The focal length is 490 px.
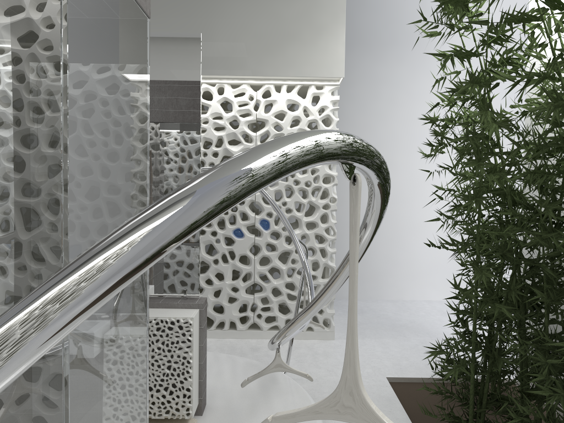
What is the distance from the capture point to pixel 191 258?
146 inches

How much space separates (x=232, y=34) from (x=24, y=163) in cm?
458

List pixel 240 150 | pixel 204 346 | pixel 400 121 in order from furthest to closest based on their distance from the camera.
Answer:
pixel 400 121 → pixel 240 150 → pixel 204 346

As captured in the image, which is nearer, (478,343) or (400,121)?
(478,343)

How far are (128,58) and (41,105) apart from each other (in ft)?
1.87

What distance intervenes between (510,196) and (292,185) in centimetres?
300

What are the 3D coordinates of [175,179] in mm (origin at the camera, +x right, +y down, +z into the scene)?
(-800, -239, 3684)

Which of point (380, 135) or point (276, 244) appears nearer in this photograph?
point (276, 244)

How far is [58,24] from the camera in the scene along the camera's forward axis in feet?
4.11

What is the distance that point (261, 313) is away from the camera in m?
6.01

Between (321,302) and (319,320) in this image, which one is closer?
(321,302)

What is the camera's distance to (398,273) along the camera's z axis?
8.28m

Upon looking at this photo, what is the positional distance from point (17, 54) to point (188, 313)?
98.2 inches

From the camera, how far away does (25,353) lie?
1.56 ft

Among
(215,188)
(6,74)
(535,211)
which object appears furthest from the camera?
(535,211)

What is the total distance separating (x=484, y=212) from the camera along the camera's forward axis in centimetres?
824

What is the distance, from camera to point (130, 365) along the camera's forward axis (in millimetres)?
1833

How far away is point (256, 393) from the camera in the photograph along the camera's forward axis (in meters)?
4.06

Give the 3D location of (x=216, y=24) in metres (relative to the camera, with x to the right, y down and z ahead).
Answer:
(-0.73, -2.09, 5.45)

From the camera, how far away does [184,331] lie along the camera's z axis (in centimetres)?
334

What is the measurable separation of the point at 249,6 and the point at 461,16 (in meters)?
3.31

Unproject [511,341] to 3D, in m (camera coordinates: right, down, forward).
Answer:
(1.37, 0.77, 2.91)

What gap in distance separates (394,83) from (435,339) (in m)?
4.23
